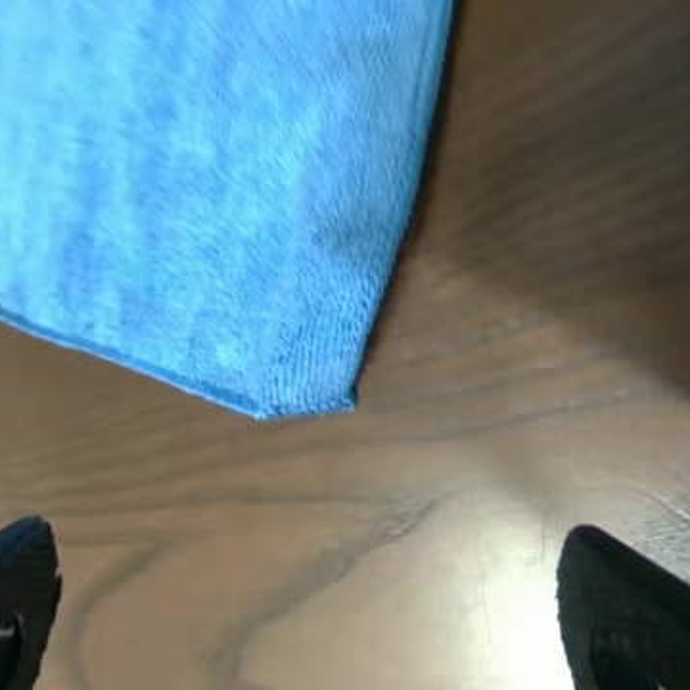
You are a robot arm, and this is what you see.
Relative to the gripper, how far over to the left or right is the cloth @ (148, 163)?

Roughly 5.3 cm to the left.

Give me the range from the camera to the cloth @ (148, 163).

Around 21.0 cm.

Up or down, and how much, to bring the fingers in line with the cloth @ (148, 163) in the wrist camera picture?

Nudge it 3.9 cm up.

